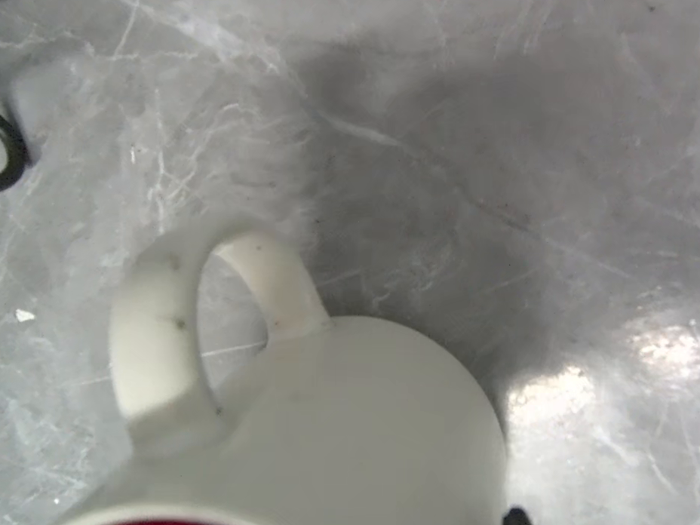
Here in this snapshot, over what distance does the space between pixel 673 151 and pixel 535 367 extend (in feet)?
0.212

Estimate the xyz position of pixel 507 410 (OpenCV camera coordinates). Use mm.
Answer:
(46, 40, 140)

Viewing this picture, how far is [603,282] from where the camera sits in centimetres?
12.4

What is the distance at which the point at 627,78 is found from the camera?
0.367 feet

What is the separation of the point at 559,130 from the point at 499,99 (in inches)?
0.66

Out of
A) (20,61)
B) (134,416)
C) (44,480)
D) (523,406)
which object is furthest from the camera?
(44,480)

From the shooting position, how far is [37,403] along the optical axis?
189mm

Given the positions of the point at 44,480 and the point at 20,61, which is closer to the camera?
the point at 20,61

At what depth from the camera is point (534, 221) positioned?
4.98 inches

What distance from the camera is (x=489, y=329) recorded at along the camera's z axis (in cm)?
13.7

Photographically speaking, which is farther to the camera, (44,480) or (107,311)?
(44,480)

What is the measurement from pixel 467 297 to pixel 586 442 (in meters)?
0.052

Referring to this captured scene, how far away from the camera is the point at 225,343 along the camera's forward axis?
163 mm

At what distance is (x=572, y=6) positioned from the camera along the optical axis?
4.43 inches

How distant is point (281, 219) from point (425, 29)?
0.062m

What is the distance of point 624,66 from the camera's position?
0.366 ft

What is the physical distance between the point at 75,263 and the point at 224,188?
0.054m

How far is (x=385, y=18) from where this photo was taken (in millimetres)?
127

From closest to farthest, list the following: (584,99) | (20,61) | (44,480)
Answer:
(584,99) < (20,61) < (44,480)

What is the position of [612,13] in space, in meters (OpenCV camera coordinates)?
(0.063, -0.056, 0.110)

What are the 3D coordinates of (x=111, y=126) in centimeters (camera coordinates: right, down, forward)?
(-6.4, -3.6, 15.7)
